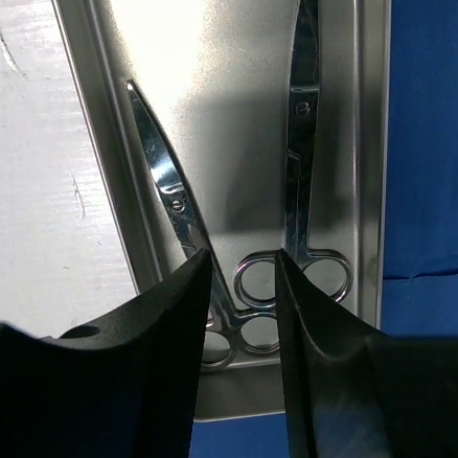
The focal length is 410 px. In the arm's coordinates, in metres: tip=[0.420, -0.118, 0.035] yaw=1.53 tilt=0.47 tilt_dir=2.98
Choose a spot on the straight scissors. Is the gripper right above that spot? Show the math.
Straight scissors: pixel (304, 73)
Spot straight below the gripper: (240, 232)
Offset right in the picture: about 0.022 m
Offset up in the picture: about 0.063 m
Picture right, in the arm's axes = (cos(yaw), sin(yaw)) = (cos(1.53), sin(1.53)) = (0.041, 0.999)
Picture up, in the arm's axes = (-sin(yaw), cos(yaw)) = (-0.999, 0.041)
Move = offset right * picture right + offset up * picture up = 0.022 * (0.041, 0.999) + 0.063 * (-0.999, 0.041) = (-0.062, 0.025) m
New position = tip + move = (0.420, -0.118) + (-0.062, 0.025) = (0.358, -0.093) m
Distance to move = sqrt((-0.062)^2 + 0.025^2) = 0.067 m
Lined up (within 0.02 m)? 0.067 >= 0.02, so no
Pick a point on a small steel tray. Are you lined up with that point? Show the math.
Small steel tray: pixel (198, 28)
Spot straight below the gripper: (240, 232)
Offset right in the picture: about -0.014 m
Offset up in the picture: about 0.076 m
Picture right, in the arm's axes = (cos(yaw), sin(yaw)) = (cos(1.53), sin(1.53)) = (0.041, 0.999)
Picture up, in the arm's axes = (-sin(yaw), cos(yaw)) = (-0.999, 0.041)
Move = offset right * picture right + offset up * picture up = -0.014 * (0.041, 0.999) + 0.076 * (-0.999, 0.041) = (-0.076, -0.011) m
New position = tip + move = (0.420, -0.118) + (-0.076, -0.011) = (0.344, -0.129) m
Distance to move = sqrt((-0.076)^2 + (-0.011)^2) = 0.077 m
Lined up (within 0.02 m)? 0.077 >= 0.02, so no
